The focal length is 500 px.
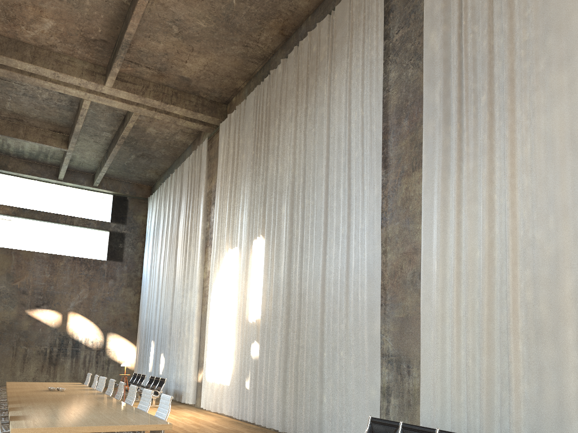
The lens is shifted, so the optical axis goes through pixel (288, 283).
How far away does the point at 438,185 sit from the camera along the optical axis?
697cm

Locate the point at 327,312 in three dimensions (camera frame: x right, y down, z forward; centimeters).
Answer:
(71, 53, 909)

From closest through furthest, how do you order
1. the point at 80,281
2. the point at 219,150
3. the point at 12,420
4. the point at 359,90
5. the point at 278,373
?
the point at 12,420
the point at 359,90
the point at 278,373
the point at 219,150
the point at 80,281

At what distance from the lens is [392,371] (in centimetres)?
766

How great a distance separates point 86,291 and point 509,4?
65.0 ft

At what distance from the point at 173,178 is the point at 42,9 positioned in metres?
8.46

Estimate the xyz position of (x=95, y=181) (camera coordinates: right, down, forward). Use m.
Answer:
(-8.43, -4.43, 21.57)

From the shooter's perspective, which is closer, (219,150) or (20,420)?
(20,420)

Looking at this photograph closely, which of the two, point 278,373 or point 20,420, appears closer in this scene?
point 20,420

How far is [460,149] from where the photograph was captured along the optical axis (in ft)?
22.1

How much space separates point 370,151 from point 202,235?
332 inches

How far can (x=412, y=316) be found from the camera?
7405 mm

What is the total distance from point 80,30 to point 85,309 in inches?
496

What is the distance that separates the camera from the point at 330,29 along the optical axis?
1010cm

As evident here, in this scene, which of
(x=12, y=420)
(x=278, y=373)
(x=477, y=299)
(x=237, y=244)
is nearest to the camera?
(x=12, y=420)

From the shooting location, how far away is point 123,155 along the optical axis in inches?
782

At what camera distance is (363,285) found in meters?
8.27

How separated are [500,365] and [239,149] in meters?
10.0

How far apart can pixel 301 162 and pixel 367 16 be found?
9.81 ft

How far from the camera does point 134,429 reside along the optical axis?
5.39m

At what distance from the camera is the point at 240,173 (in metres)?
13.5

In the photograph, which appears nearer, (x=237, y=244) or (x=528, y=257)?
(x=528, y=257)

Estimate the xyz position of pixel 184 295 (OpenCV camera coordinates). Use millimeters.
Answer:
(-3533, 393, 16736)
